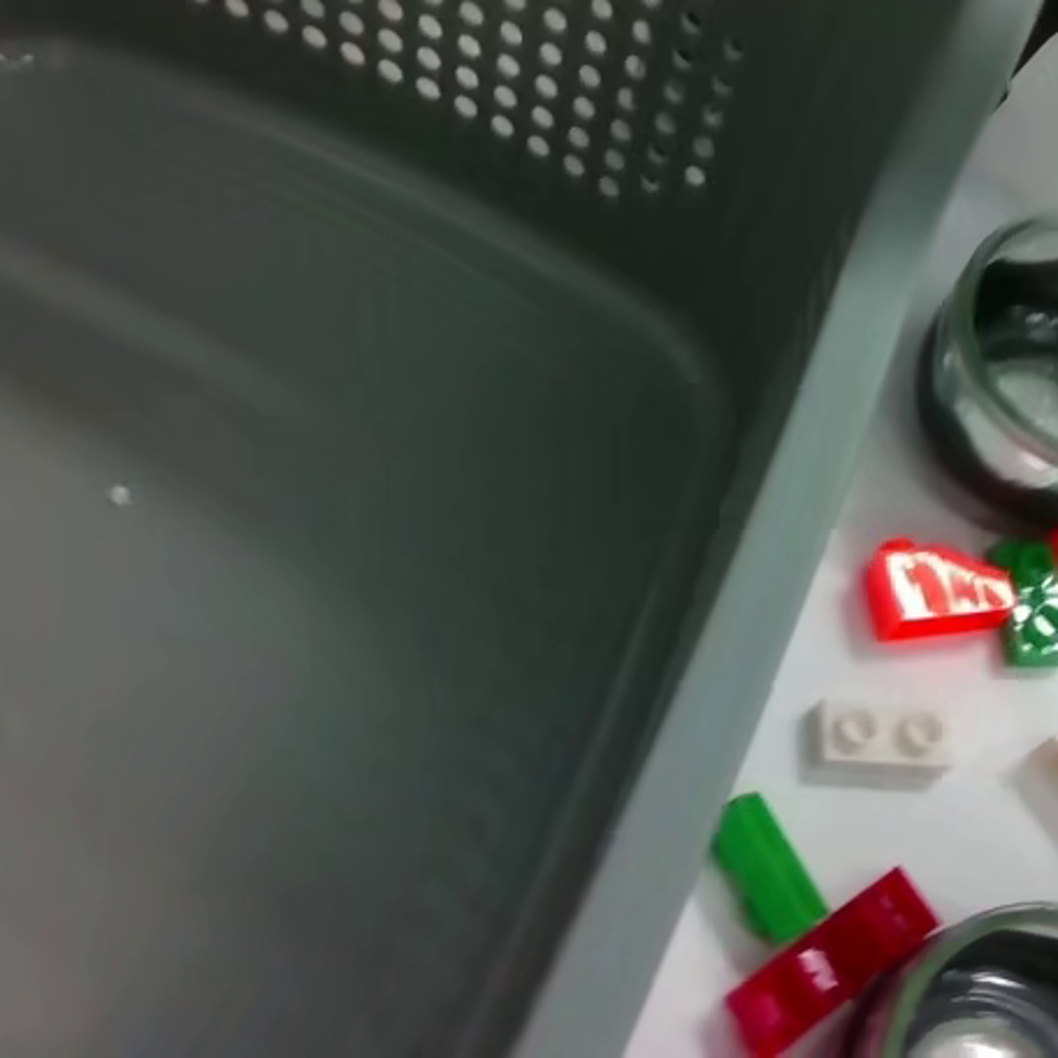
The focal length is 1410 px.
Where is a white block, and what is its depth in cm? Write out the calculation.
Position in the image: (878, 734)
Endpoints: (814, 734), (946, 739)
Size in the image = √((946 − 814)² + (739 − 734)²) = 132 px
Real size ≈ 3.1 cm
Depth = focal length × real size ÷ size in the image = 1410 × 3.1 ÷ 132 = 33.1 cm
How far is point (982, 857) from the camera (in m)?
0.333
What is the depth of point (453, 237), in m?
0.372
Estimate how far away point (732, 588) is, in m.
0.179
